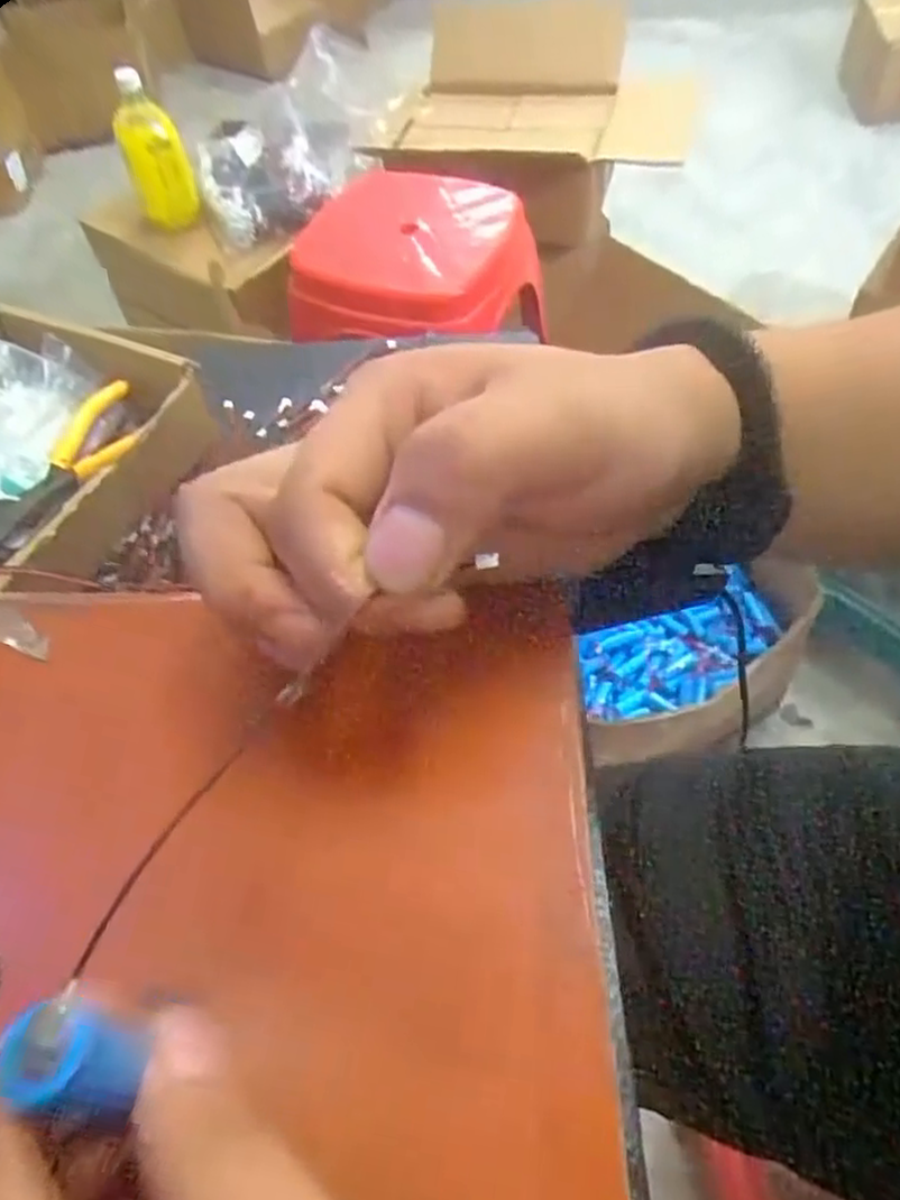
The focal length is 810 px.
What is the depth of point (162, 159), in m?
1.089
